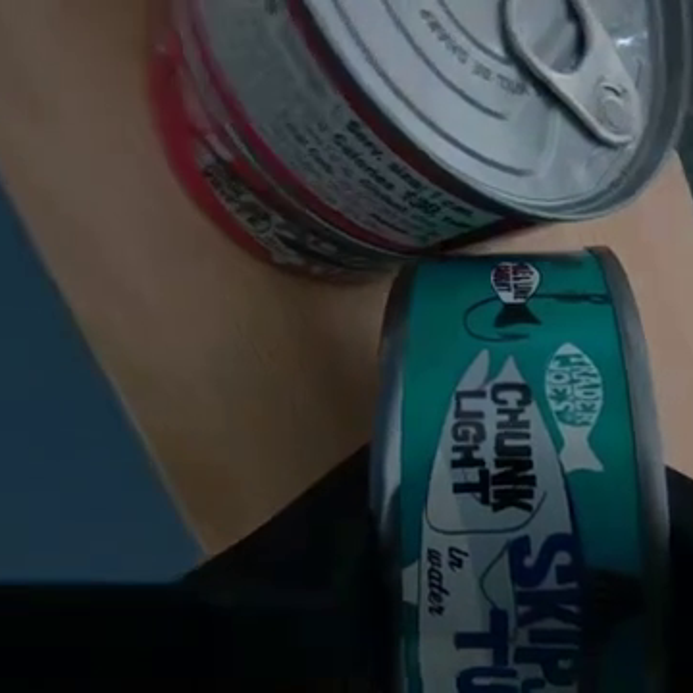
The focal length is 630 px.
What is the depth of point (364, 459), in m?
0.090
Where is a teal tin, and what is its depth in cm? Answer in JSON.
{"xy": [520, 509], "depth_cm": 7.0}
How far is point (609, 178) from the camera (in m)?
0.094
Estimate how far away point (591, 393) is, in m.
0.075
